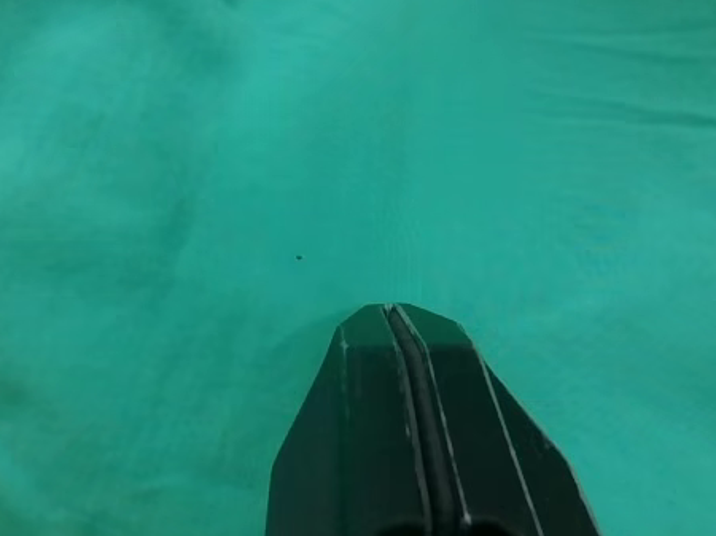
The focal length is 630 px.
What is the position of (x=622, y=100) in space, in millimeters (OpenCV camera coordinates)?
(49, -31, 119)

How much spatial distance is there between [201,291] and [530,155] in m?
0.063

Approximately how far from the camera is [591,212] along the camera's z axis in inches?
4.33

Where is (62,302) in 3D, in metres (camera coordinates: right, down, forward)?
(-0.043, 0.005, 0.089)

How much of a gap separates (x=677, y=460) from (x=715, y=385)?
13mm

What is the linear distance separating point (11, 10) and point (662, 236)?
114mm

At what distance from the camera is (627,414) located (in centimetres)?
9.7

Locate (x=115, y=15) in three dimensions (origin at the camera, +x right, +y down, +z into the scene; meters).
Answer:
(-0.042, -0.043, 0.105)

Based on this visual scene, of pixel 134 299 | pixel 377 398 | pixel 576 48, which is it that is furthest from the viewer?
pixel 576 48

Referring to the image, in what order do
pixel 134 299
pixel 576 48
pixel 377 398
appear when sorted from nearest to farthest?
1. pixel 377 398
2. pixel 134 299
3. pixel 576 48

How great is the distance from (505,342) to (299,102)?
0.179 feet

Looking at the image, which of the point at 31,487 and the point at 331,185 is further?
the point at 331,185

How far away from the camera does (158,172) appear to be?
10.0 cm

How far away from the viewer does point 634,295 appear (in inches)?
4.07

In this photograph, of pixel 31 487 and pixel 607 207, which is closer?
pixel 31 487

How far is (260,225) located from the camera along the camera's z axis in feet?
0.338

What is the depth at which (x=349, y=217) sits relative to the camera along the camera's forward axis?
0.107 meters

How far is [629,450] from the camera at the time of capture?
0.313ft

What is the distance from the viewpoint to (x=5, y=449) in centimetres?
8.3

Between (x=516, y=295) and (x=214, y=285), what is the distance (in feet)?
0.162

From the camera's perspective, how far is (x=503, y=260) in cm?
10.8

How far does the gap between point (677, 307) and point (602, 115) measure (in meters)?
0.038
